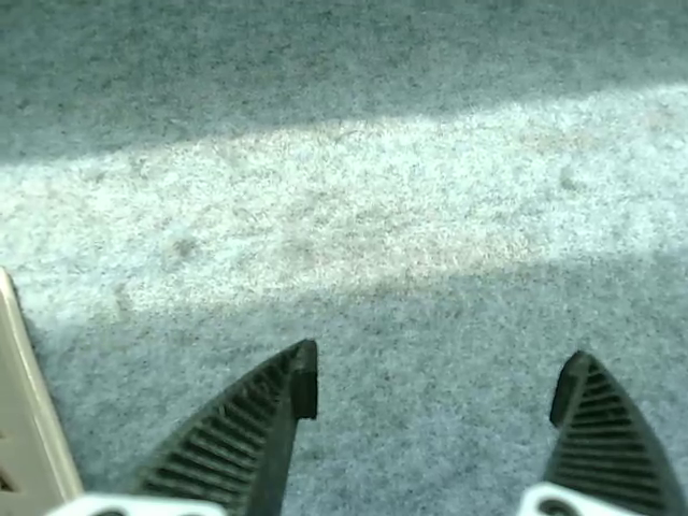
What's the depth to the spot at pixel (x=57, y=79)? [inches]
approximately 8.8 in
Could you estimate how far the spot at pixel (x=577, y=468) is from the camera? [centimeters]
approximately 8.5 cm
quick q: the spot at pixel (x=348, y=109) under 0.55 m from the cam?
yes
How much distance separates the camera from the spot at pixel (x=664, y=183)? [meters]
approximately 0.209 m
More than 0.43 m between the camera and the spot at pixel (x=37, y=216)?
no
